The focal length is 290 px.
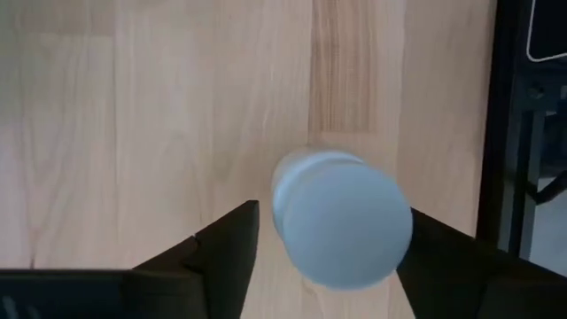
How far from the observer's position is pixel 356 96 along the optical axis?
144 millimetres

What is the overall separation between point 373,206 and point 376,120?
0.272ft

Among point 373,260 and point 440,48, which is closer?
point 373,260

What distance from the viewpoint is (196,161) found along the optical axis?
0.465 ft

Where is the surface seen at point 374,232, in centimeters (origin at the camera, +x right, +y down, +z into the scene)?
(2.3, 1.8, 7.4)

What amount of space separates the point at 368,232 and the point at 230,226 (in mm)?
38

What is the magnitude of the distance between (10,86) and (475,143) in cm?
23.2

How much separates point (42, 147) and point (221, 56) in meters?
0.10

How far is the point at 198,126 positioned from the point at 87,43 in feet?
0.21

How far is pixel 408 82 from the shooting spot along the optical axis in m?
0.14

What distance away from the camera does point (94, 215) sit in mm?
141

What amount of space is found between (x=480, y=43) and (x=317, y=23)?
8.5cm

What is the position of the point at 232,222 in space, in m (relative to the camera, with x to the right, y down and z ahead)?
(-0.016, 0.017, 0.083)

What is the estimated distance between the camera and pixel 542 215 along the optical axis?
0.15 metres

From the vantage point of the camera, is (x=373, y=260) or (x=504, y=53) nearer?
(x=373, y=260)

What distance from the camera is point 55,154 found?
13.8 cm

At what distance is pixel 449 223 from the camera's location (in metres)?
0.15

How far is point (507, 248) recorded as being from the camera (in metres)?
0.15

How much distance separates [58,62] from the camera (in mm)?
135

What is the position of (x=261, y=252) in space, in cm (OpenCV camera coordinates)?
(-1.2, 4.6, 14.7)
